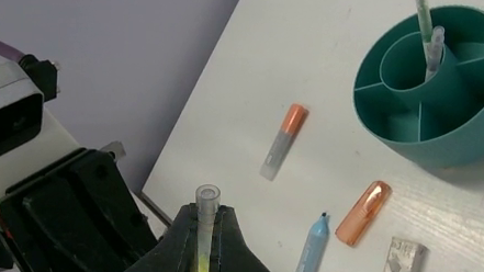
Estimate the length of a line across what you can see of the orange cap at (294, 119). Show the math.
True span ~ 4.5 cm
Edge pixels: (287, 133), (301, 106)
Apparent span = sqrt((301 - 287)**2 + (133 - 106)**2) = 30 px
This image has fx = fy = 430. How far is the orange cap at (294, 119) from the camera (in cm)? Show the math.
Distance = focal length * true span / apparent span = 430 * 4.5 / 30 = 64.5 cm
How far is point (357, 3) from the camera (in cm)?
63.7
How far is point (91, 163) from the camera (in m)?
0.225
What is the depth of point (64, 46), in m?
0.770
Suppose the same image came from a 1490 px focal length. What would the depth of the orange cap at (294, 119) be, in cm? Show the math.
Distance = focal length * true span / apparent span = 1490 * 4.5 / 30 = 223.5 cm
